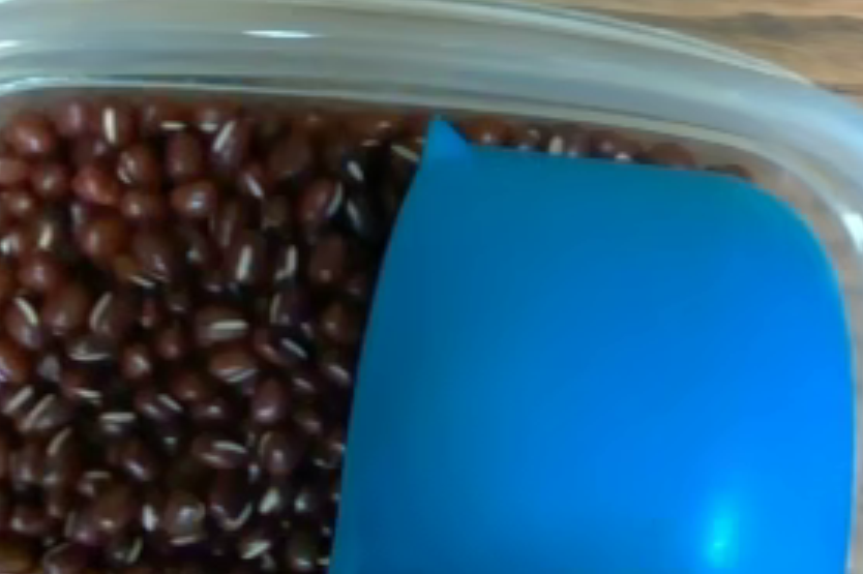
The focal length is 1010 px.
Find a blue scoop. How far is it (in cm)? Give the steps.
Position in the image: (594, 535)
Opposite edges: (353, 449), (849, 531)
Span in the image = sqrt((849 - 353)**2 + (531 - 449)**2) = 503 px
Real span ~ 4.8 cm
Depth = focal length * real span / span in the image = 1010 * 4.8 / 503 = 9.6 cm
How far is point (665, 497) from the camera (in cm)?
9.2
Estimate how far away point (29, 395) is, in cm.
14.0
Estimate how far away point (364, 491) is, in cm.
9.5
